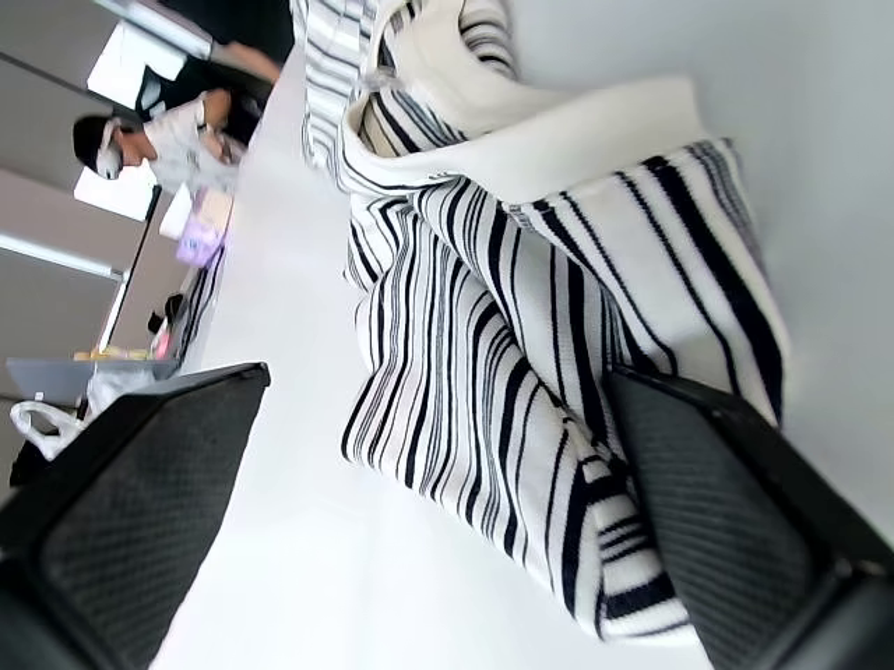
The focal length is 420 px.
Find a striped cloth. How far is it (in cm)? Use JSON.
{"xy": [531, 420], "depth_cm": 10.2}
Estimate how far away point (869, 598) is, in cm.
4.1
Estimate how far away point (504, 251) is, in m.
0.103
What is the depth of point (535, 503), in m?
0.096
